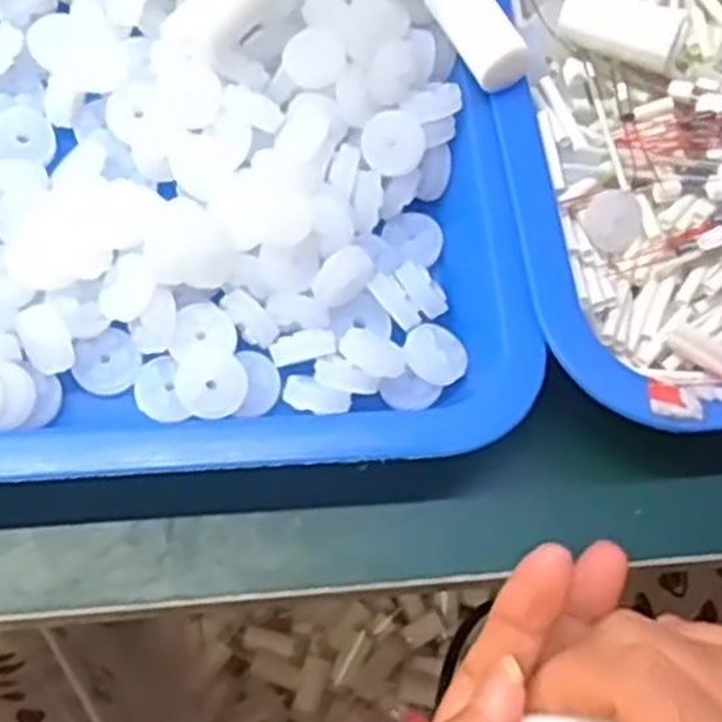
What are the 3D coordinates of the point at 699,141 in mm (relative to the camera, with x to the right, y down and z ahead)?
(118, -77, 327)

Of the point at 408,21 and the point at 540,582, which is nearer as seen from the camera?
the point at 540,582

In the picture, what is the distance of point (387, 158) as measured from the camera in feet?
1.03

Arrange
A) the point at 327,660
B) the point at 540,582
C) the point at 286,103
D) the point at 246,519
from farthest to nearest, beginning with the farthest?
the point at 327,660
the point at 286,103
the point at 246,519
the point at 540,582

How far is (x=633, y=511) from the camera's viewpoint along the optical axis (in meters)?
0.30

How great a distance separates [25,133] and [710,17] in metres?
0.25

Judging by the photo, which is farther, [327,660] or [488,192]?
[327,660]

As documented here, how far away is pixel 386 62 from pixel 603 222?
0.09 meters

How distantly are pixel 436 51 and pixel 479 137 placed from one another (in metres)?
0.04

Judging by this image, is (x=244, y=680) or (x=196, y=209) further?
(x=244, y=680)

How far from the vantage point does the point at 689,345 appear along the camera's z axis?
1.032ft

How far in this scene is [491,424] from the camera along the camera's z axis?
0.28m

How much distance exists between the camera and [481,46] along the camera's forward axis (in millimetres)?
315

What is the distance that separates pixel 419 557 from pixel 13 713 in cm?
35.7

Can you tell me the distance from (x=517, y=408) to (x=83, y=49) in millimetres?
194

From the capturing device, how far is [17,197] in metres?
0.30

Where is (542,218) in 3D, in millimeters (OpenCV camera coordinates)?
(59, -46, 308)

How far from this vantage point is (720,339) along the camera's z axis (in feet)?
1.05

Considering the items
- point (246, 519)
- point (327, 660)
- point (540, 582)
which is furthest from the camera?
point (327, 660)

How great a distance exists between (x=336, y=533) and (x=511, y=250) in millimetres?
105

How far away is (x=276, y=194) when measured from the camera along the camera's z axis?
295mm

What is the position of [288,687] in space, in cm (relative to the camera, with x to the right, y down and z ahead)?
(-5.6, 25.2, 72.7)

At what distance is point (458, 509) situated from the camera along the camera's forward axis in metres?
0.30
